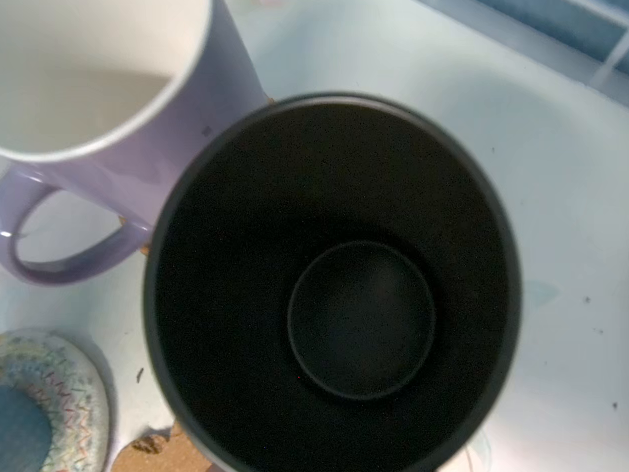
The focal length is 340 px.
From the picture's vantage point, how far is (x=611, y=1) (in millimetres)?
182

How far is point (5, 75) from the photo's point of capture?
0.419ft

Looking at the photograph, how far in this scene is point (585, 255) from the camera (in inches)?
6.14

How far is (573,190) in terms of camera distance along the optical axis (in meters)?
0.166

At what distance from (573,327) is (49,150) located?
22.0 centimetres

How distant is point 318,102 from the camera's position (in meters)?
0.080

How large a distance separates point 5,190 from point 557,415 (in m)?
0.227

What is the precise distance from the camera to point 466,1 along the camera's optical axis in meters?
0.234

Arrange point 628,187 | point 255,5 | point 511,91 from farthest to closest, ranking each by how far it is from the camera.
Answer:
point 255,5 > point 511,91 > point 628,187

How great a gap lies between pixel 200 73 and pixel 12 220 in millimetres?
77

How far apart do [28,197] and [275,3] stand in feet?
0.607

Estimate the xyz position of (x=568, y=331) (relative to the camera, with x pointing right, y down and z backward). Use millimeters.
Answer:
(122, 43, -147)

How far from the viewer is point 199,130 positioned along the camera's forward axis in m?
0.116

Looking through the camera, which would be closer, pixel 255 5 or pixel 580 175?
pixel 580 175

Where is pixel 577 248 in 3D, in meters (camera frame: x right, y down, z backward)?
(0.132, 0.006, -0.158)

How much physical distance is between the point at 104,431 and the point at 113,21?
167 millimetres

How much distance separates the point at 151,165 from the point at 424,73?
0.161m

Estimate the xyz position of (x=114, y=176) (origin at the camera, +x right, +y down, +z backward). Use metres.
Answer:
(-0.058, -0.016, -0.111)

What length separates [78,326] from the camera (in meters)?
0.196

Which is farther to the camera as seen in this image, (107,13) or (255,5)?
(255,5)

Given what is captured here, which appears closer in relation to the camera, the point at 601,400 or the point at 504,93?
the point at 601,400

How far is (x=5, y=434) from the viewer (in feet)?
0.506

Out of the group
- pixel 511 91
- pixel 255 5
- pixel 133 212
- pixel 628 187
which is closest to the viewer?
pixel 133 212
